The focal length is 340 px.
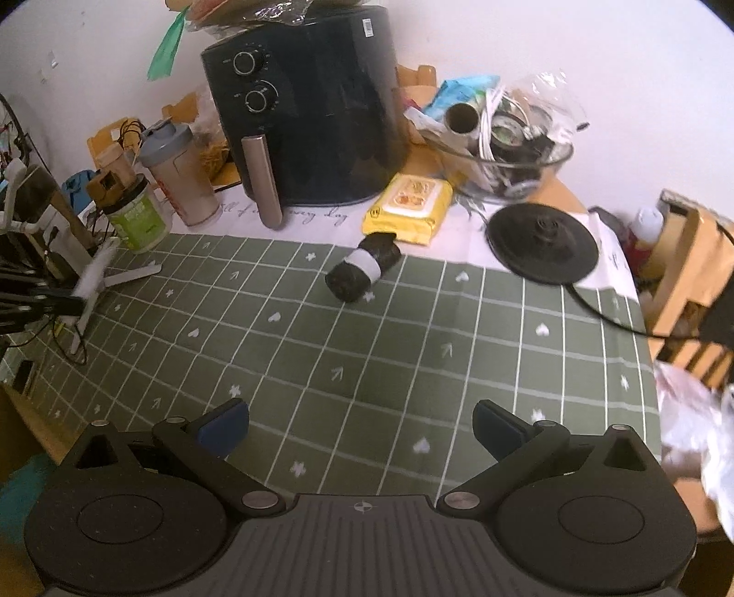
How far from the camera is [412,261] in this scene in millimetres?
405

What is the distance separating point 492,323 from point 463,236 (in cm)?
13.8

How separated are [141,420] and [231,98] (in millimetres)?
416

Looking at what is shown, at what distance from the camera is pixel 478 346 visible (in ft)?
1.063

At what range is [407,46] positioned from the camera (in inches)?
20.53

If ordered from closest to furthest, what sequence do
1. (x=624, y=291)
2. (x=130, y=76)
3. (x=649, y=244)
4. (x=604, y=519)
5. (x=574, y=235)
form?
(x=604, y=519) → (x=624, y=291) → (x=574, y=235) → (x=649, y=244) → (x=130, y=76)

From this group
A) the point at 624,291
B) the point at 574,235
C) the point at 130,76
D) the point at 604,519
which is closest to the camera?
the point at 604,519

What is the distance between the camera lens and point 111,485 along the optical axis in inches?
1.91

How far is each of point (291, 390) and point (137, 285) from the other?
13.79 inches

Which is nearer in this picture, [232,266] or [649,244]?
[232,266]

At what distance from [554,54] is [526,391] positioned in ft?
1.996

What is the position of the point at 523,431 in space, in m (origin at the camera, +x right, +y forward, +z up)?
(0.048, 0.091, -0.033)

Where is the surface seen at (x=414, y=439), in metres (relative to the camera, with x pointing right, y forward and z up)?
(0.044, 0.280, -0.102)

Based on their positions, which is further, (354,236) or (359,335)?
(354,236)

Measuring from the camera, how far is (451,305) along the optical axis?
35.9cm

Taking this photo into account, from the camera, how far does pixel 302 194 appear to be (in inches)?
18.56

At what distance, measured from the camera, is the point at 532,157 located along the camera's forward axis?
352 millimetres

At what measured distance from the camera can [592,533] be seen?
39 mm

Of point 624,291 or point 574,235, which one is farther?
point 574,235

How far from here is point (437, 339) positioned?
33.6 centimetres

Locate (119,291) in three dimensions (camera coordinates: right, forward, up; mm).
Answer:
(-406, 471, 46)

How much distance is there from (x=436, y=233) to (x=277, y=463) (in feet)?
1.050

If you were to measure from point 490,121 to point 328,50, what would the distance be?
0.202 metres
